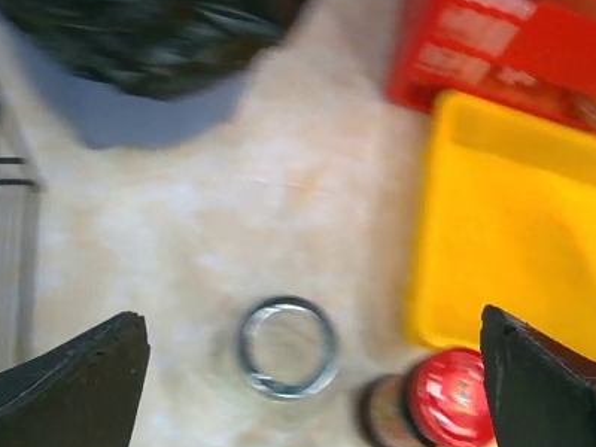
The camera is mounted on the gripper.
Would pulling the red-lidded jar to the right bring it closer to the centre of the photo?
no
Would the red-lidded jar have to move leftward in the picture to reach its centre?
yes
